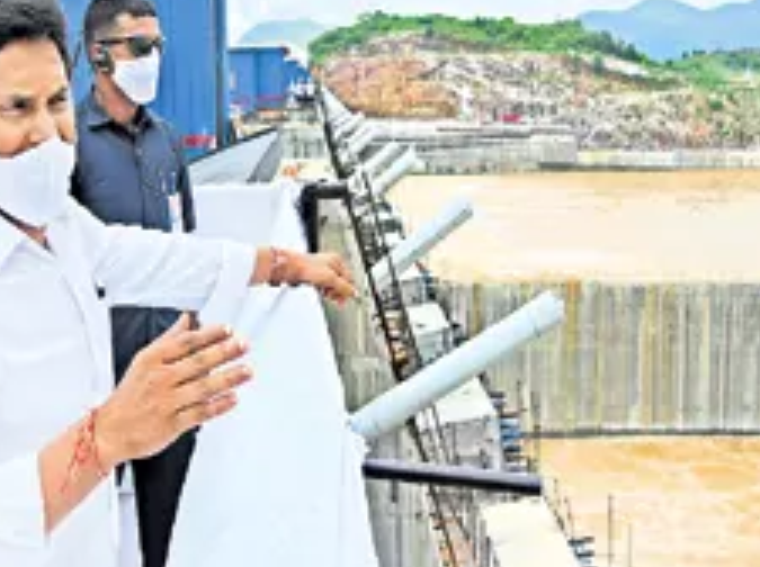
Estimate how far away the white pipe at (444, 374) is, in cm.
216.0
